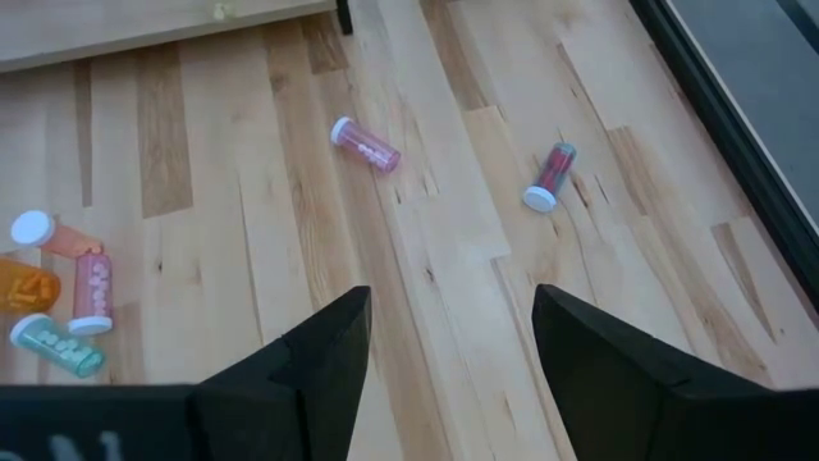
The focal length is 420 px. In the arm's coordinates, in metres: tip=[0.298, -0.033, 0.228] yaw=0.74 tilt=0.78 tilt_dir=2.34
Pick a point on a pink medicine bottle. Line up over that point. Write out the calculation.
Pink medicine bottle: at (541, 192)
Spot straight below the gripper: (437, 377)
Gap right in the image ≈ 0.090 m
Gap up in the image ≈ 0.146 m
Image right, in the arm's axes = (cos(yaw), sin(yaw)) = (cos(0.74), sin(0.74)) = (0.738, 0.674)
Image up, in the arm's axes = (-sin(yaw), cos(yaw)) = (-0.674, 0.738)
Move = gap right * image right + gap up * image up = 0.090 * (0.738, 0.674) + 0.146 * (-0.674, 0.738) = (-0.032, 0.168) m
New position = tip + move = (0.298, -0.033) + (-0.032, 0.168) = (0.266, 0.135) m
Distance to move = sqrt((-0.032)^2 + 0.168^2) = 0.171 m
Lined up to begin with (within 0.02 m)? 0.171 >= 0.02, so no
